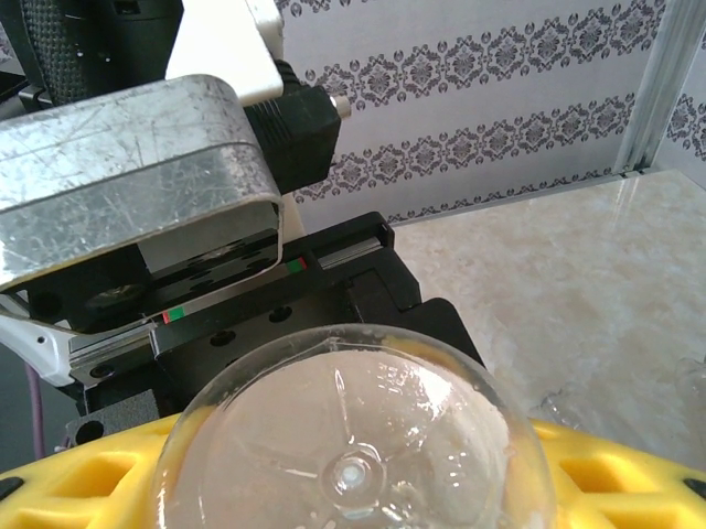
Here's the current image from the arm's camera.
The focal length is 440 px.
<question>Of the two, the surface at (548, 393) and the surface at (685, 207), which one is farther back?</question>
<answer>The surface at (685, 207).</answer>
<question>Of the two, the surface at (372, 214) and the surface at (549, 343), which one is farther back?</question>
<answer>The surface at (549, 343).</answer>
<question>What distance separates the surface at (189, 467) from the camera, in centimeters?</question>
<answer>~6.7 cm.</answer>
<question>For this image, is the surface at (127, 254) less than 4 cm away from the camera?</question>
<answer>Nope.</answer>
